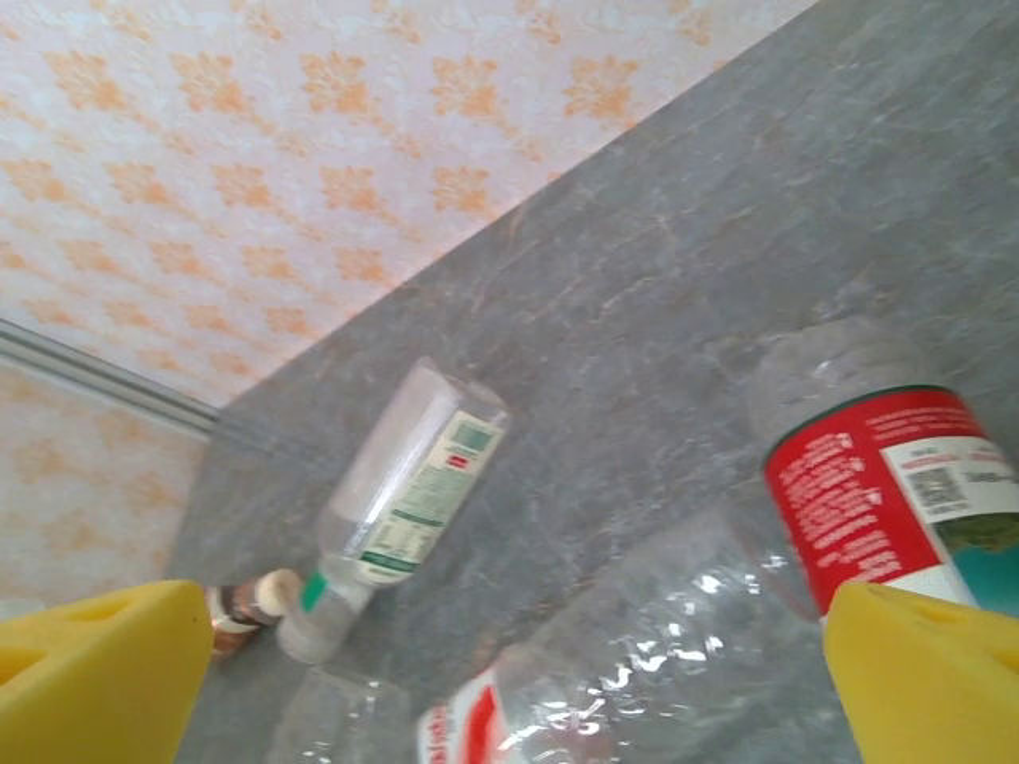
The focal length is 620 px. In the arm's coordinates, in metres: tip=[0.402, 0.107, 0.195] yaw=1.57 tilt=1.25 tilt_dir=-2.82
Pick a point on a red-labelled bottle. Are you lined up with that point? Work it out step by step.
Red-labelled bottle: pixel (882, 478)
Spot straight below the gripper: (908, 738)
Gap right in the image ≈ 0.032 m, after correcting for the viewing angle (in raw pixels, the point is left of the landing spot)
Gap up in the image ≈ 0.055 m
Image right, in the arm's axes = (cos(yaw), sin(yaw)) = (cos(1.57), sin(1.57)) = (0.001, 1.000)
Image up, in the arm's axes = (-sin(yaw), cos(yaw)) = (-1.000, 0.001)
Move = gap right × image right + gap up × image up = 0.032 × (0.001, 1.000) + 0.055 × (-1.000, 0.001) = (-0.055, 0.032) m
New position = tip + move = (0.402, 0.107) + (-0.055, 0.032) = (0.347, 0.139) m
Length of the move = √((-0.055)² + 0.032²) = 0.064 m
Lined up (within 0.02 m)? 0.064 ≥ 0.02, so no
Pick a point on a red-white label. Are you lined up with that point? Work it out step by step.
Red-white label: pixel (476, 723)
Spot straight below the gripper: (908, 738)
Gap right in the image ≈ -0.128 m
Gap up in the image ≈ 0.011 m
Image right, in the arm's axes = (cos(yaw), sin(yaw)) = (cos(1.57), sin(1.57)) = (0.001, 1.000)
Image up, in the arm's axes = (-sin(yaw), cos(yaw)) = (-1.000, 0.001)
Move = gap right × image right + gap up × image up = -0.128 × (0.001, 1.000) + 0.011 × (-1.000, 0.001) = (-0.011, -0.128) m
New position = tip + move = (0.402, 0.107) + (-0.011, -0.128) = (0.391, -0.021) m
Length of the move = √((-0.011)² + (-0.128)²) = 0.128 m
Lined up (within 0.02 m)? 0.128 ≥ 0.02, so no
